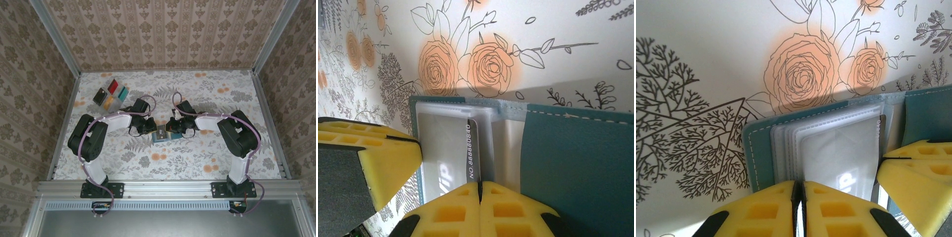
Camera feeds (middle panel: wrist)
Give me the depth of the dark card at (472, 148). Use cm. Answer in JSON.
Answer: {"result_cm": 8.9}
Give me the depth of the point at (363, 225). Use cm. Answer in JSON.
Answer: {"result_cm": 38.4}
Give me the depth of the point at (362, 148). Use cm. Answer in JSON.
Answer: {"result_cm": 9.7}
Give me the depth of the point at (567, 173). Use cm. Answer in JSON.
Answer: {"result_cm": 6.3}
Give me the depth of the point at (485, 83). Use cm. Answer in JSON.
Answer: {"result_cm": 9.6}
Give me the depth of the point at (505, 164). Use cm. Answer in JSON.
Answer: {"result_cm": 9.2}
